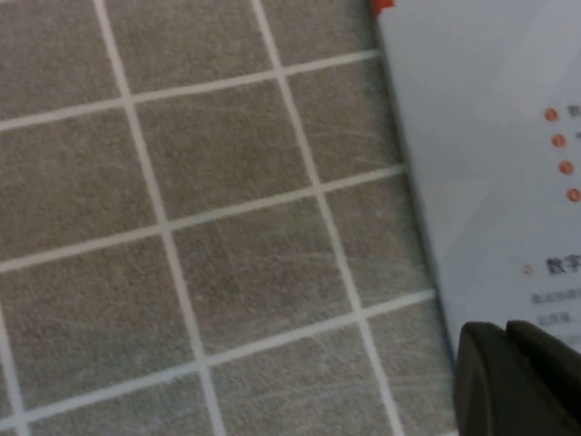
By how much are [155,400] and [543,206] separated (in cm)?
15.3

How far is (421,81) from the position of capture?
0.704 feet

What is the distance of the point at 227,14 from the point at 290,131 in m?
0.053

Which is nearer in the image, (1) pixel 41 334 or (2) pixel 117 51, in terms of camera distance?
(1) pixel 41 334

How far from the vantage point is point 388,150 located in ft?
0.679

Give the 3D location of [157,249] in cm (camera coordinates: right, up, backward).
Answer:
(-4.4, -0.8, -18.6)

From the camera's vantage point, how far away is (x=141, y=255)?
185mm

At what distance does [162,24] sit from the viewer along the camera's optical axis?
0.680 feet

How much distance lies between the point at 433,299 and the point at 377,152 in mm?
58

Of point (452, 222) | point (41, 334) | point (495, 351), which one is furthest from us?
point (452, 222)

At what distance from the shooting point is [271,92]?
207mm

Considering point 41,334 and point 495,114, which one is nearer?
point 41,334

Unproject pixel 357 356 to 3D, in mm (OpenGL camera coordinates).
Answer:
(24, -44, -186)

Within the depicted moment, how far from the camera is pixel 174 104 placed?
20.0 cm

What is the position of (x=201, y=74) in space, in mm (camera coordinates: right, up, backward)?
(-32, 56, -205)

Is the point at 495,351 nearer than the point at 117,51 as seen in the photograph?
Yes

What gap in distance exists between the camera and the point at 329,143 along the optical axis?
0.204m

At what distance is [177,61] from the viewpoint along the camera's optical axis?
0.672ft

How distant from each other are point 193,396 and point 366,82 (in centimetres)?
13.1

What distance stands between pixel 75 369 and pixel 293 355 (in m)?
0.069

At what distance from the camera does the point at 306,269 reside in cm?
19.1

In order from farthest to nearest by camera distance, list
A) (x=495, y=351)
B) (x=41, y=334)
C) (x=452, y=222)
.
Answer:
(x=452, y=222)
(x=41, y=334)
(x=495, y=351)

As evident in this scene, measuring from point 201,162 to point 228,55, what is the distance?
0.144 feet
